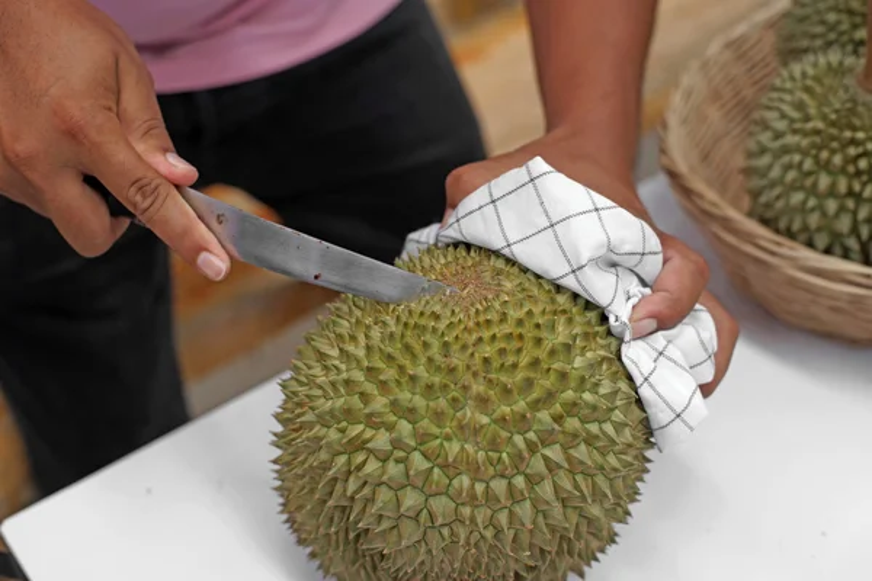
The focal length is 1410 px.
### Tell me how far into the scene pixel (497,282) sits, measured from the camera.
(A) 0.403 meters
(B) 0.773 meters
B

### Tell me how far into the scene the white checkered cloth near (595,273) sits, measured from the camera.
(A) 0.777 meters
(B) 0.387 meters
A

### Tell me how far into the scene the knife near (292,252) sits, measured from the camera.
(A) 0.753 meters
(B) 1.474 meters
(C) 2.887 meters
A

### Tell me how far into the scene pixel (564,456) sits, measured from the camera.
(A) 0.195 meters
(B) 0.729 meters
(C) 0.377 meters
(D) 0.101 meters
B

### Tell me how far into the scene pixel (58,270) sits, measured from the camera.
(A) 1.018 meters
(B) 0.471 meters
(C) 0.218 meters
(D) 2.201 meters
A

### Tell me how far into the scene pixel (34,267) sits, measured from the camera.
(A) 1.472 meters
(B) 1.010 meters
B

